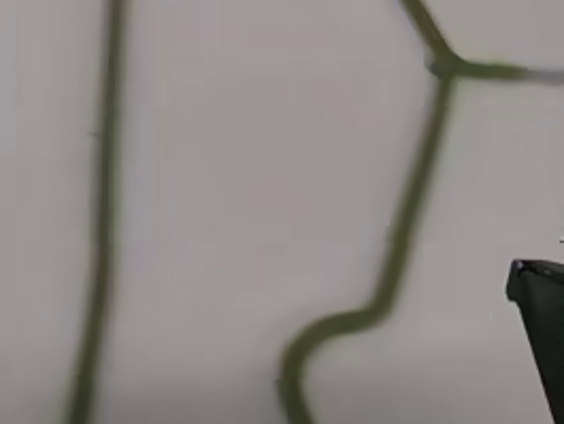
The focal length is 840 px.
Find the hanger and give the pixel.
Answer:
(109,124)

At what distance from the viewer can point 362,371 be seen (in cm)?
16.6

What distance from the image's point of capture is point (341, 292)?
175 millimetres

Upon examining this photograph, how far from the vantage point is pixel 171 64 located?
19.1 cm

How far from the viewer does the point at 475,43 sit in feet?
0.720

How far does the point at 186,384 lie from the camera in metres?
0.156

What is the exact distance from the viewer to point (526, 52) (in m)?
0.222

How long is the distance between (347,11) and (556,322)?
0.131 meters

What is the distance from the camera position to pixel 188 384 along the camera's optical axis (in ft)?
0.512

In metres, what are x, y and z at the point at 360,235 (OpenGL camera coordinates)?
(0.016, -0.005, -0.183)

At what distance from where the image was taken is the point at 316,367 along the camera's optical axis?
0.540 ft

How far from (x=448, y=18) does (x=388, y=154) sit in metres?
0.048

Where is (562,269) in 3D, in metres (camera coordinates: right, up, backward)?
(0.031, -0.006, -0.101)

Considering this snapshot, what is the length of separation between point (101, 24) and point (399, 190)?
77 mm

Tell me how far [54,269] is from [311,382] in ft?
0.176
